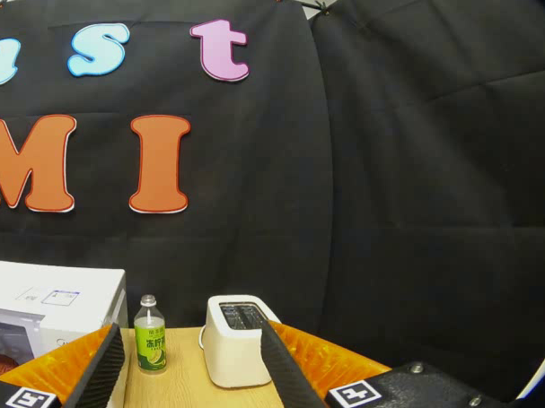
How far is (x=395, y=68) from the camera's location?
2.542 feet

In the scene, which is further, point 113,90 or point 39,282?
point 113,90

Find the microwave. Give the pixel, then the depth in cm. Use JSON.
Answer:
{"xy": [31, 296], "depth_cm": 29.6}

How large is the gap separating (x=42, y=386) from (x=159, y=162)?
755 millimetres

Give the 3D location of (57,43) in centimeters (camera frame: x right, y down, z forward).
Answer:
(-62.2, -59.3, 58.7)

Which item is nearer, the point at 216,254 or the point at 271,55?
the point at 216,254

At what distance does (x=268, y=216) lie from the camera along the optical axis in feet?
2.861

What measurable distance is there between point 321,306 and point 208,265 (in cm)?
42.9

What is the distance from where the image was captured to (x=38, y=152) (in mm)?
590

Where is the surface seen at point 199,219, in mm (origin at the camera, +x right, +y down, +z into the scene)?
(-203, 49, 793)

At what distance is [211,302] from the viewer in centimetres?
58.2

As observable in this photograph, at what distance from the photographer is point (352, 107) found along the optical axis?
0.927 metres

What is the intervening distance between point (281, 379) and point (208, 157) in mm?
761

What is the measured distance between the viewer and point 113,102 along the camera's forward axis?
26.59 inches

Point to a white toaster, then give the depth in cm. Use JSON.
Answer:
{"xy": [238, 341], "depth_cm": 43.4}

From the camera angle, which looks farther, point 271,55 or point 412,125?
point 271,55

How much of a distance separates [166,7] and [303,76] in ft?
1.838

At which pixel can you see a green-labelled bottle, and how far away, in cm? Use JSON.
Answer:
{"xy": [149, 336], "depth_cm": 45.4}

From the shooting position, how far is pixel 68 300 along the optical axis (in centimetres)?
31.6

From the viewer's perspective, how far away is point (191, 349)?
58.0 centimetres
